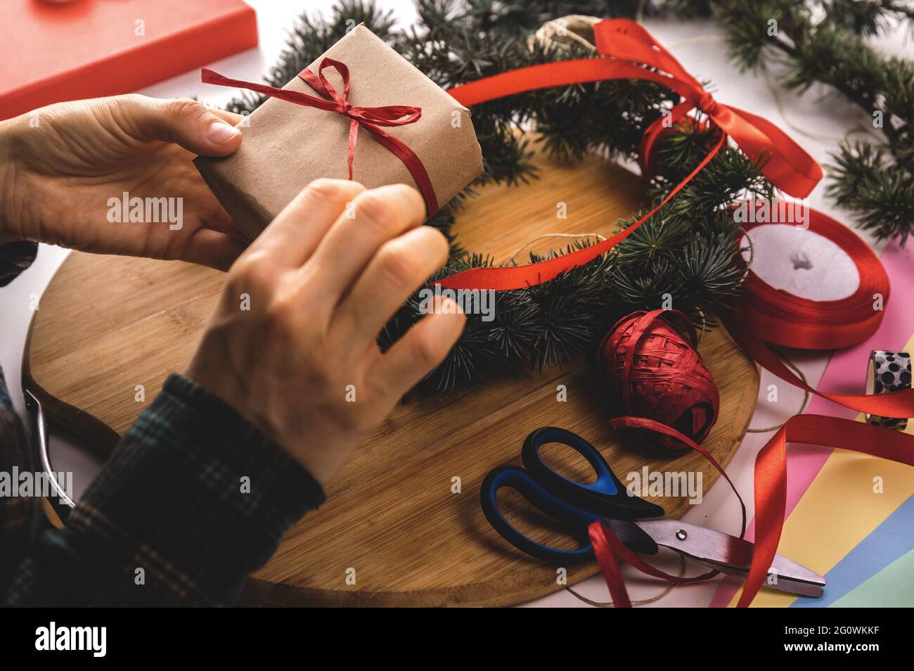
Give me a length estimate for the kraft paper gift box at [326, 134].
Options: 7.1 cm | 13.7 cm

13.7 cm

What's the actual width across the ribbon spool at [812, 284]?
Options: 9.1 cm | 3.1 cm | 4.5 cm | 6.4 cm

9.1 cm

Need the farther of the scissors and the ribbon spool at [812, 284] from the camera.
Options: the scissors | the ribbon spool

the ribbon spool

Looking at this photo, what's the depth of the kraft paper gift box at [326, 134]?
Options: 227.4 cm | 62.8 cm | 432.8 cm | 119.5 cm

62.8 cm

